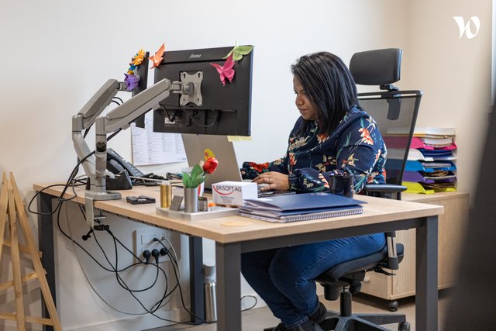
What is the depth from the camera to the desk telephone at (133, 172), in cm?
215.6
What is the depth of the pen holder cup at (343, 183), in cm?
174.1
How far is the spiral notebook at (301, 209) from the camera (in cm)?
151.0
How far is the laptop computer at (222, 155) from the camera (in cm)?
191.1
